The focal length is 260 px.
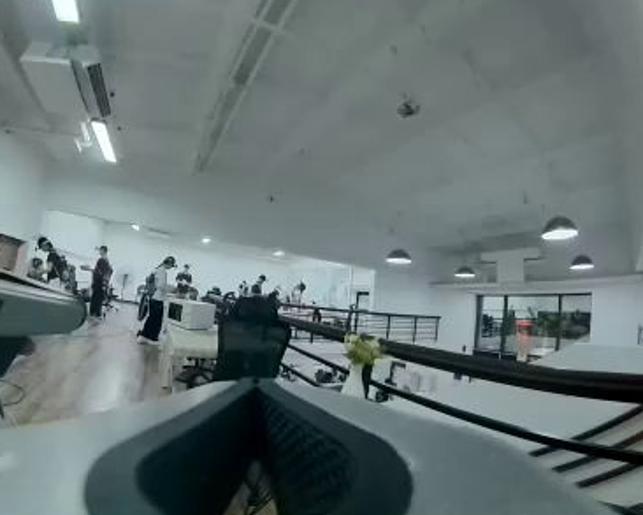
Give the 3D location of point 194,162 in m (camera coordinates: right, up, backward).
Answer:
(-2.210, 1.718, -4.183)

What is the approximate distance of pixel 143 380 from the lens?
7.496ft

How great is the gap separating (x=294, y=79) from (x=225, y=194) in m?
2.58

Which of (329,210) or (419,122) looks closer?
(419,122)

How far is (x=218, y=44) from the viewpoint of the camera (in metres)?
1.98

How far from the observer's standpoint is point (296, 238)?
16.572 feet

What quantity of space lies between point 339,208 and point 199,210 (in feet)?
9.16

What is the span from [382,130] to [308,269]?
116.06 inches

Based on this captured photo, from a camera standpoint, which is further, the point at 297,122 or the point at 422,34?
the point at 297,122

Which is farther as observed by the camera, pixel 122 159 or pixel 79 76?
pixel 122 159

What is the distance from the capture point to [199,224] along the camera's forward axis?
4358 millimetres

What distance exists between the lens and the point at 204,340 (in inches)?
72.46

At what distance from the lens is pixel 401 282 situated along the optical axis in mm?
6092

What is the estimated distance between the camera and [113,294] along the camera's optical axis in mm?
3872

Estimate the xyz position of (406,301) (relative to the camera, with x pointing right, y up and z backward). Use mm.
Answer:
(1961, -994, -6143)

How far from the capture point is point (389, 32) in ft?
6.74

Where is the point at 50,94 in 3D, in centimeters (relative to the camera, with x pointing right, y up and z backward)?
(-251.2, 163.3, -145.2)

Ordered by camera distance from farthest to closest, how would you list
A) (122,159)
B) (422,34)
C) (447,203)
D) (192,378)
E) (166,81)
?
(447,203), (122,159), (166,81), (422,34), (192,378)

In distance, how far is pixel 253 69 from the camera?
224.5 centimetres

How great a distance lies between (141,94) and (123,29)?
1008mm

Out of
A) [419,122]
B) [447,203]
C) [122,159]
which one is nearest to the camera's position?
[419,122]

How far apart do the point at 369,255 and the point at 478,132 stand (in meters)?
3.12

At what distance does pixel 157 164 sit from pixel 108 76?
2.13 m
